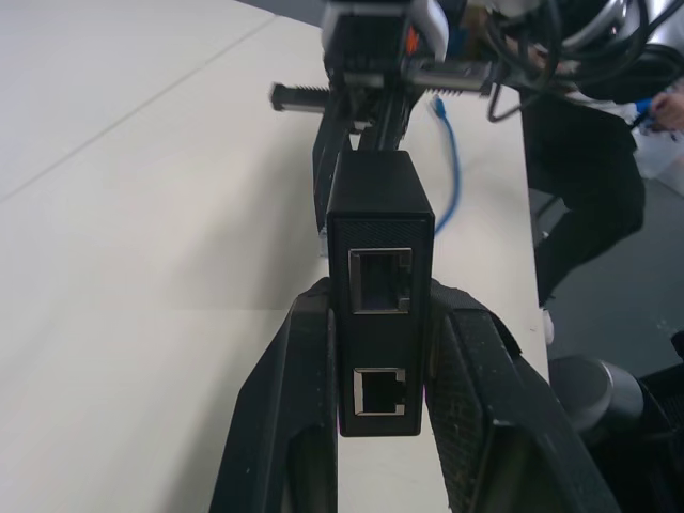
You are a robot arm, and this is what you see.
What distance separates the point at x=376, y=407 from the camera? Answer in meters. I'd estimate 0.089 meters.
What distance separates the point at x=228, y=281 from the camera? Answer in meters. I'd estimate 0.258 meters.
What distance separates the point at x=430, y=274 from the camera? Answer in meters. I'd estimate 0.080 meters.
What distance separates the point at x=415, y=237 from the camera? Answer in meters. I'd estimate 0.078 meters.
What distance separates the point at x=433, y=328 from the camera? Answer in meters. I'd estimate 0.082 meters.
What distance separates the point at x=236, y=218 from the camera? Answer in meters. I'd estimate 0.295 meters.
